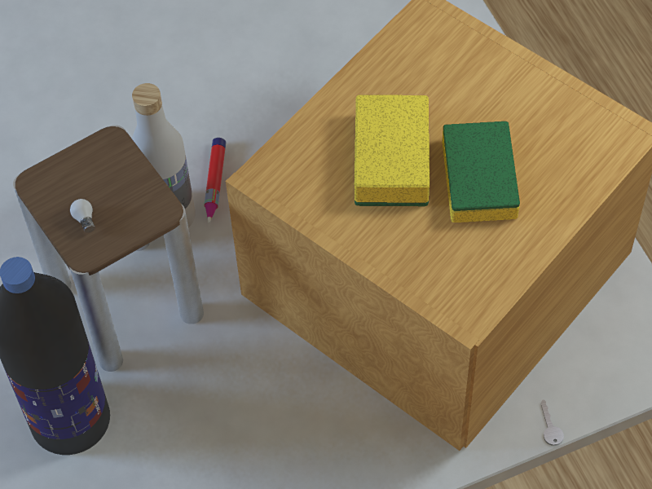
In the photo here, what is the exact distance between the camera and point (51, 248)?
1.738m

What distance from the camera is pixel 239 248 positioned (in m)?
1.723

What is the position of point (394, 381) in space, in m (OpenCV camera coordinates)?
(0.072, 0.145, 1.690)

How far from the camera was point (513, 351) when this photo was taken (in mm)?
1636

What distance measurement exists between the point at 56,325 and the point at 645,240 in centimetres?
150.0

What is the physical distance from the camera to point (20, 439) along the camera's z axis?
1.725m

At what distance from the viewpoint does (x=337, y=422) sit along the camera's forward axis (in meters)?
1.726

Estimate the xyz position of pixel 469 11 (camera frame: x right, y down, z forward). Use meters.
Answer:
(0.182, -0.297, 2.028)

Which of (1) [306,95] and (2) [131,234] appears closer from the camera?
(2) [131,234]

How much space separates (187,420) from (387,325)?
273 millimetres

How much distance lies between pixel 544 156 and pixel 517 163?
29mm

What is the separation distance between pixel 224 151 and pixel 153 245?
5.87 inches

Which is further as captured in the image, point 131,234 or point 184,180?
point 184,180

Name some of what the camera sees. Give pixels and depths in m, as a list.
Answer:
- bulb (83, 214): 1.603 m
- sponge (480, 172): 1.585 m

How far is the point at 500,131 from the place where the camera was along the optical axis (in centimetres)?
161.1

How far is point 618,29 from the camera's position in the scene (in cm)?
302.4

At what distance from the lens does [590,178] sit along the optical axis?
1612 mm

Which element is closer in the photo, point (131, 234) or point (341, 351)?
point (131, 234)
